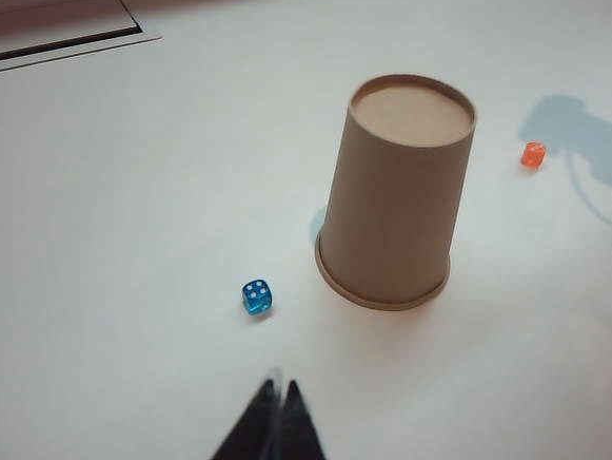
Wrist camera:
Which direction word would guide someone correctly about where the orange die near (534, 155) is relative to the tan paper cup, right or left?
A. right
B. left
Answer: A
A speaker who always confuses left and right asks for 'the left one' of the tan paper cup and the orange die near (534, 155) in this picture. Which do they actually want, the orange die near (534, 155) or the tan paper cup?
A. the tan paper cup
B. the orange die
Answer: B
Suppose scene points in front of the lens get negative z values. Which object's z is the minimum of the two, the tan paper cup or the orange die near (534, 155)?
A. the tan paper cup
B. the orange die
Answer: B
